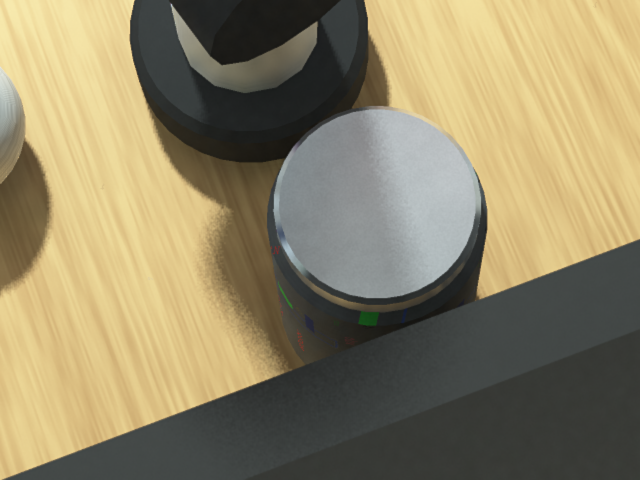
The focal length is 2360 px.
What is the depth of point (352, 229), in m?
0.842
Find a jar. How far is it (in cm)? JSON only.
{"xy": [373, 229], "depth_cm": 84.1}
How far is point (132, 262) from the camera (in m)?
0.997
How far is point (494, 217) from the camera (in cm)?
99.9
